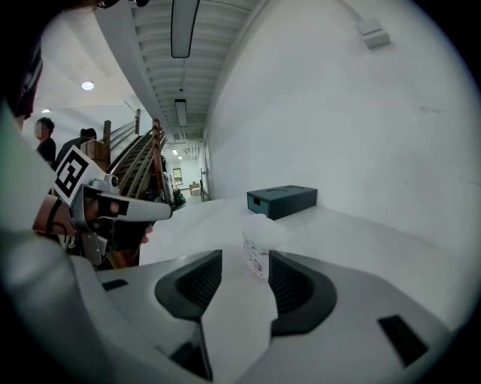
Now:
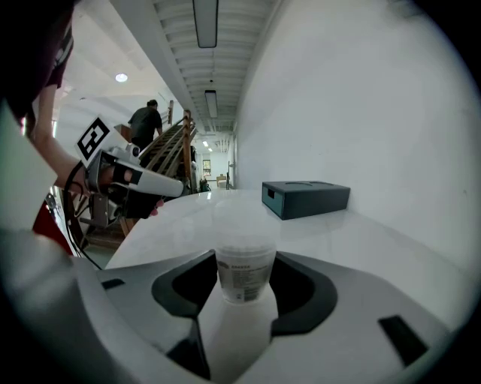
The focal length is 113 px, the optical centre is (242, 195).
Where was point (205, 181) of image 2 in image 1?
[178, 190]
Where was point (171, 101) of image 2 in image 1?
[138, 110]
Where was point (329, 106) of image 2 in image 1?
[297, 122]
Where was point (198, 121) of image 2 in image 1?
[167, 129]
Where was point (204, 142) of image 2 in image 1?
[174, 151]
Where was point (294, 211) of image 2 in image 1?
[277, 213]
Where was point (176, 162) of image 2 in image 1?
[148, 174]
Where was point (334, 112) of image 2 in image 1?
[301, 128]
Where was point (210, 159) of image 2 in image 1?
[181, 167]
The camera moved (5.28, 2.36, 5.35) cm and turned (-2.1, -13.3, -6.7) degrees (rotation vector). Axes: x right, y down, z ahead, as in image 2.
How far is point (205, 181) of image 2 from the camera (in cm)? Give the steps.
Same point in image 1: (178, 190)
Lens distortion: small
Without the rotation = (178, 190) rotated by (2.1, 13.3, 6.7) degrees = (210, 181)
Shift in x = 210 − 205 = 5 px, too small to triangulate
Estimated depth ≈ 354.9 cm
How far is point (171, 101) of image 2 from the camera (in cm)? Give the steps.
Same point in image 1: (138, 110)
Lens distortion: too large to triangulate
Estimated depth ≈ 290.3 cm
